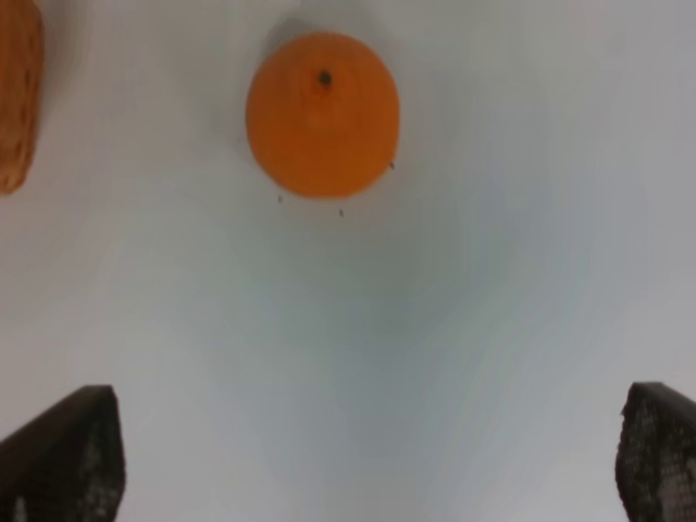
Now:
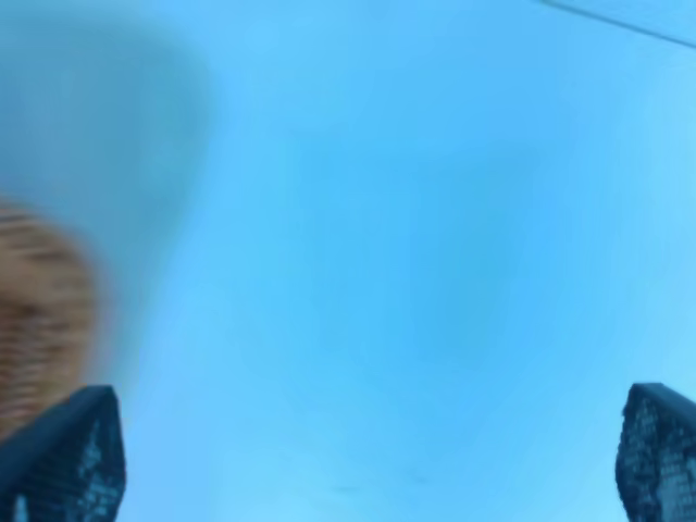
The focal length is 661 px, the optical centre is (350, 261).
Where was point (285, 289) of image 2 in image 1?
out of view
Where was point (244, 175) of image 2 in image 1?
out of view
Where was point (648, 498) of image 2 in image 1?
on the gripper
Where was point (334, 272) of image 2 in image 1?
out of view
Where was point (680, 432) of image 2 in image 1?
on the gripper
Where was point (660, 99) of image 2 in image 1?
out of view
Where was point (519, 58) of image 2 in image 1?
out of view
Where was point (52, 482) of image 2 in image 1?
on the gripper
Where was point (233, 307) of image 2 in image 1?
out of view
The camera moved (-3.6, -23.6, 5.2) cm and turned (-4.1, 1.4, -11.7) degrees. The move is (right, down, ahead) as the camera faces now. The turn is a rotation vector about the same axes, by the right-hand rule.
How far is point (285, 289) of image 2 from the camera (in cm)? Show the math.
In image 1: out of view, so can't triangulate
Depth ≈ 31.7 cm
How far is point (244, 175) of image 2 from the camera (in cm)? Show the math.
In image 1: out of view, so can't triangulate
Depth ≈ 31.8 cm
